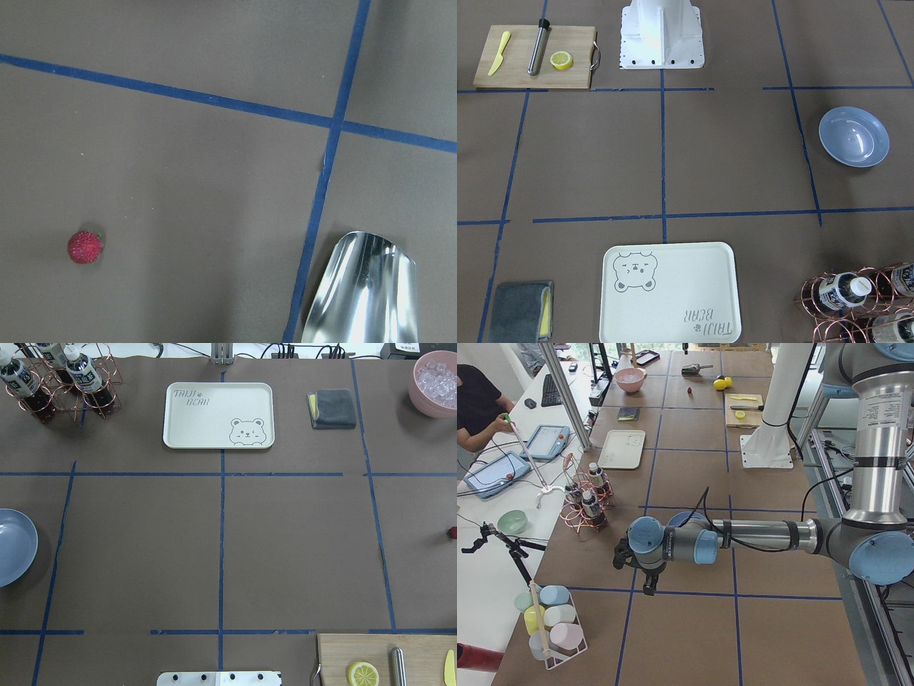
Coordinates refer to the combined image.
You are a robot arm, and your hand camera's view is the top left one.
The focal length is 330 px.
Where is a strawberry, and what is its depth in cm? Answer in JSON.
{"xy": [85, 247], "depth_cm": 31.2}
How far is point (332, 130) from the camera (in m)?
0.313
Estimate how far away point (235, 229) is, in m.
0.324
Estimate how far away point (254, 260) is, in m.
0.323
